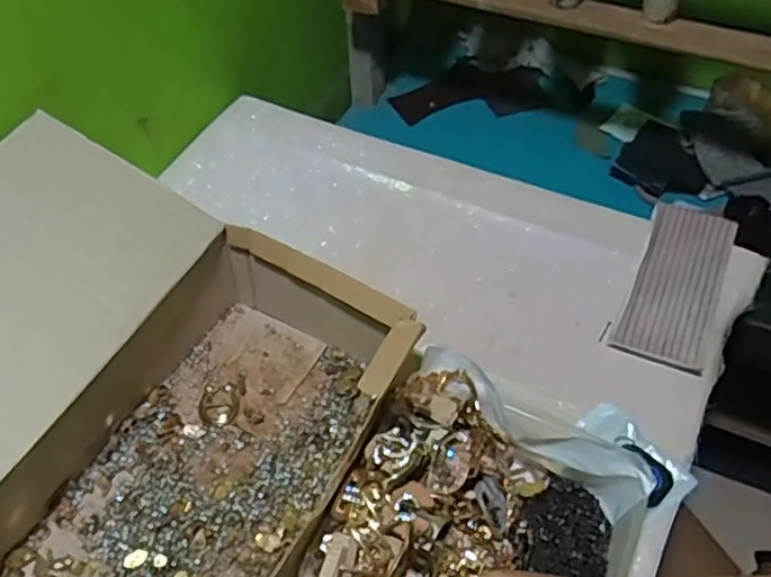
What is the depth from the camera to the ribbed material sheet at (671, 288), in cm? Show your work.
Opposite edges: (698, 209), (651, 360)
Actual size across the view: about 15.3 cm
Apparent size = sqrt((698 - 651)^2 + (360 - 209)^2) = 158 px
Focal length: about 700 px
Distance from the camera = focal length * actual size / apparent size = 700 * 15.3 / 158 = 67.8 cm
